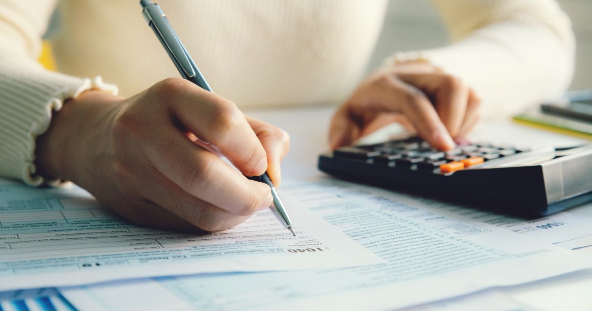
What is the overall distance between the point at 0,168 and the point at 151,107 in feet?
0.64

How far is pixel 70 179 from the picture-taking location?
1.13ft

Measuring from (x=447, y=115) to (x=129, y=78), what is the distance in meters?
0.41

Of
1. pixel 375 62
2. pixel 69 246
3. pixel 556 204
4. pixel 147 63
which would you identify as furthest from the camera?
pixel 375 62

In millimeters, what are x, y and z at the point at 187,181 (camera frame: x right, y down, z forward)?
(-53, 13, 244)

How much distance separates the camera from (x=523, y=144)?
1.70 feet

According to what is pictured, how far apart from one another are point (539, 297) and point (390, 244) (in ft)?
0.25

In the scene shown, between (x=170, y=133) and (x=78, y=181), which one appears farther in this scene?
(x=78, y=181)

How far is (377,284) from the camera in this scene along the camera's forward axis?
0.71ft

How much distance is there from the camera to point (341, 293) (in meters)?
0.21

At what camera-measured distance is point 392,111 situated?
520 millimetres

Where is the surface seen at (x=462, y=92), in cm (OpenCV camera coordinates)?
(16, -6, 49)

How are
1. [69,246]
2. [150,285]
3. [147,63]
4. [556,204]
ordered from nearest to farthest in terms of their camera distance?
[150,285]
[69,246]
[556,204]
[147,63]

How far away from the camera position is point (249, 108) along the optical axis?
2.42 ft

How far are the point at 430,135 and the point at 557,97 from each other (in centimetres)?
46

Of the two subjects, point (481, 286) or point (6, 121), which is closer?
point (481, 286)

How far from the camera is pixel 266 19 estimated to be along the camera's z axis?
661mm

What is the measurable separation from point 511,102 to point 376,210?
447 millimetres

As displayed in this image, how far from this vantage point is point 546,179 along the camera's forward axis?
31 cm

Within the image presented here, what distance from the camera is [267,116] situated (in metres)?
0.67

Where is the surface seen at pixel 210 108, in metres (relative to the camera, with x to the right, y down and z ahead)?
(-0.04, -0.02, 0.25)

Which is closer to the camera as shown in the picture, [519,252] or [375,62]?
[519,252]

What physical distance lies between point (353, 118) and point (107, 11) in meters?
0.33
